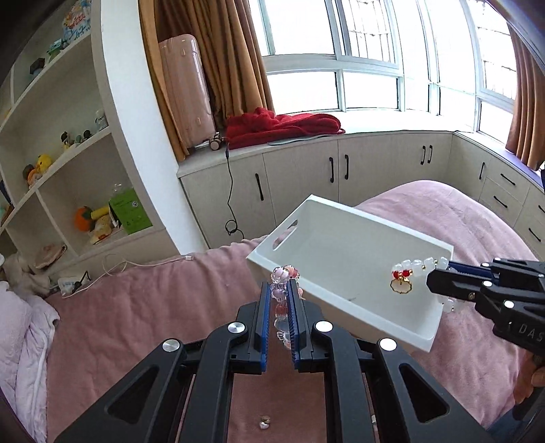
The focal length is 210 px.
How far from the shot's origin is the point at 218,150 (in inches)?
34.92

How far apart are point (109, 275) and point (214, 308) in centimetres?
40.9

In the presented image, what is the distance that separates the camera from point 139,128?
432 millimetres

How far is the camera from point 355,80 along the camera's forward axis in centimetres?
121.1

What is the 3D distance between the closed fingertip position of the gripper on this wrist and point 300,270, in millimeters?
278

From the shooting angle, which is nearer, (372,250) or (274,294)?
(274,294)

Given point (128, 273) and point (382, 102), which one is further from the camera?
point (382, 102)

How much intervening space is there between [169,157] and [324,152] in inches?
25.95

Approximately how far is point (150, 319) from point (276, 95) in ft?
4.67

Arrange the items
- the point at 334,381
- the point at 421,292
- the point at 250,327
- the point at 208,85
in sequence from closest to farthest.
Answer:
1. the point at 334,381
2. the point at 250,327
3. the point at 421,292
4. the point at 208,85

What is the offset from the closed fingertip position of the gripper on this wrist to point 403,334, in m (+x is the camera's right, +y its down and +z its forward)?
(0.149, 0.079, 0.057)

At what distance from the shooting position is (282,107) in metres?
1.26

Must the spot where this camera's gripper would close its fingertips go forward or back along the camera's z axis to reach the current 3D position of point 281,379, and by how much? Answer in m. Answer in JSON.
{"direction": "forward", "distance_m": 0.128}

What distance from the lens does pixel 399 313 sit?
29.5 centimetres

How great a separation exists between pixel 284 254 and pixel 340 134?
71.5 centimetres

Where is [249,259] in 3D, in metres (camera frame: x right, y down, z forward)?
(-0.038, 0.037, 0.318)

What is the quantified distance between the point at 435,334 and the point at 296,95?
4.978 feet

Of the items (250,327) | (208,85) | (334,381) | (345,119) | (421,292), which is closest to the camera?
(334,381)

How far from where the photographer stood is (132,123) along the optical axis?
38.7 cm

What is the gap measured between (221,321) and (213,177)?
2.063 ft

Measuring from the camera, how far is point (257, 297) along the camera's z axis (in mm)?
369

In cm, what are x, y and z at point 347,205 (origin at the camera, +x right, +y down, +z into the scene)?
(39.9, -16.3, 109.2)

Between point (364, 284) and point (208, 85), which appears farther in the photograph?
point (208, 85)

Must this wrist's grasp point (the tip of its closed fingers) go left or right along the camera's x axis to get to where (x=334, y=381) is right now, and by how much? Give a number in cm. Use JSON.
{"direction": "right", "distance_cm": 2.0}

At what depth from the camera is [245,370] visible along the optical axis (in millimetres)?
69

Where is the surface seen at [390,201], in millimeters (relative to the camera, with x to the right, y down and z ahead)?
(319, -91, 506)

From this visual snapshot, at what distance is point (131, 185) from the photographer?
0.43 m
